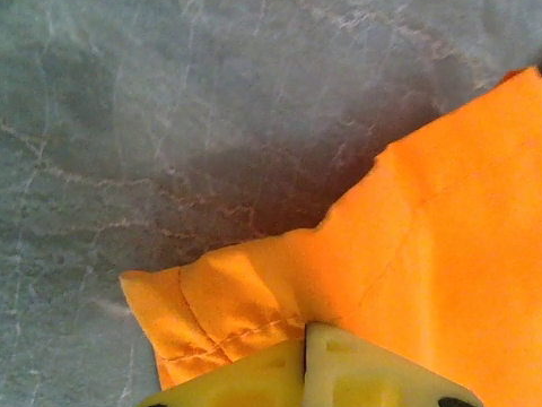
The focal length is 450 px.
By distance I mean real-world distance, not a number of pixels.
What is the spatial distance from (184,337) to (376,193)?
0.064 m

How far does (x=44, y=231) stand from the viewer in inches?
4.23

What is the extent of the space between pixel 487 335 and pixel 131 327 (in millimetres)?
111

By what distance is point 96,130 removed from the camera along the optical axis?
0.107 metres

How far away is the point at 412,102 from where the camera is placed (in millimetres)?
145

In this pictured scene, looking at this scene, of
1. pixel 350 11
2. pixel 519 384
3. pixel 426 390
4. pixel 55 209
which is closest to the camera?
pixel 426 390

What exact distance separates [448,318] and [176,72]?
4.33 inches

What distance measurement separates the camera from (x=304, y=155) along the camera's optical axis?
13.2 centimetres

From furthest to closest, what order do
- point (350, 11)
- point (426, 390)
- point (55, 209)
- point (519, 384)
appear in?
point (519, 384)
point (350, 11)
point (55, 209)
point (426, 390)

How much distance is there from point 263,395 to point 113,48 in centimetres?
8.3

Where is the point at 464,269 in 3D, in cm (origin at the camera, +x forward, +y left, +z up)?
(14.0, -6.2, -2.1)

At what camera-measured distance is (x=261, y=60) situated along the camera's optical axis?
12.0 centimetres

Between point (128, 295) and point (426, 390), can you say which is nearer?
point (426, 390)

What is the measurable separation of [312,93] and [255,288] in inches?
2.30

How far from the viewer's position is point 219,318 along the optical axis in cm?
11.2

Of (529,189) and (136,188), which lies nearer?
(136,188)

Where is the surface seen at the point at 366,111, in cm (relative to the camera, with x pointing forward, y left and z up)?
(13.8, -3.0, 2.9)

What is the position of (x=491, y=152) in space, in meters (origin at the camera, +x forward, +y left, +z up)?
(0.138, -0.071, 0.017)

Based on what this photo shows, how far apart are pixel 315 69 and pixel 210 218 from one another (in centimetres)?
5.2

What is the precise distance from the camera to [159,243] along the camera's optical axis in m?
0.120

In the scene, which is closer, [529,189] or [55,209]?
[55,209]

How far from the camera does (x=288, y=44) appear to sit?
122mm

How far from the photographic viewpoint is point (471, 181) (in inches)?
5.42
